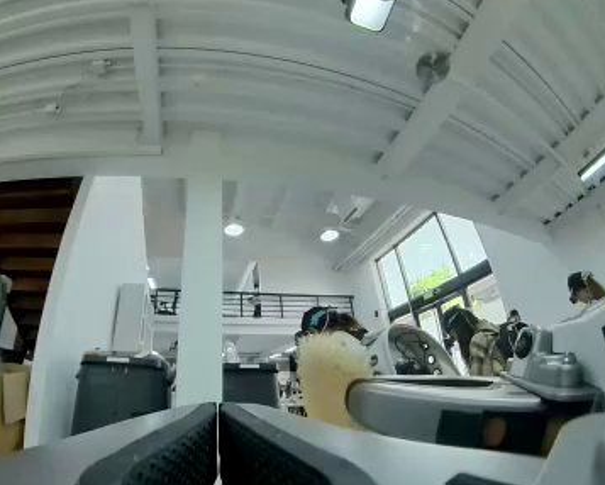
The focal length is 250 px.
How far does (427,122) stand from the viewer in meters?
1.982

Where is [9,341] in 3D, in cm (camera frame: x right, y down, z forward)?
(-334.6, 109.7, 153.9)

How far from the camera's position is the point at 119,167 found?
5.257 feet

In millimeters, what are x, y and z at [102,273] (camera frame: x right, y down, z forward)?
(-1773, 243, 1812)

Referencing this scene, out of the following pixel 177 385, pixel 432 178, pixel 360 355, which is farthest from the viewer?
pixel 432 178

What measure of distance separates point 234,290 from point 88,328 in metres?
5.346

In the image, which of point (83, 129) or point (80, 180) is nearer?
point (83, 129)

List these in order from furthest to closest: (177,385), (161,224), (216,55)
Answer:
(161,224) > (216,55) > (177,385)

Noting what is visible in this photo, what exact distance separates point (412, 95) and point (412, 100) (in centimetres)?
6.0

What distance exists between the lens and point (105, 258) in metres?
1.899

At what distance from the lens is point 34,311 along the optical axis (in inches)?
72.50

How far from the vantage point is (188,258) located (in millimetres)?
1300

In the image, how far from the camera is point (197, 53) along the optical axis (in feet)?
4.487

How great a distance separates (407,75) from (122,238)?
3.174 meters

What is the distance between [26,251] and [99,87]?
194.1 cm

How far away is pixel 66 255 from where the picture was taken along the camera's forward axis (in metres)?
1.204

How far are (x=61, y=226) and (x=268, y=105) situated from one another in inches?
86.51

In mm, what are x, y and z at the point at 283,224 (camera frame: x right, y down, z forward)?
(-437, -436, 6313)

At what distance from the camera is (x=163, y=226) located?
4.594 m

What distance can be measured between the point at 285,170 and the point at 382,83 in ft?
3.149

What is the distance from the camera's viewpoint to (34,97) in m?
1.090

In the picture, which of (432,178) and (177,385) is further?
(432,178)
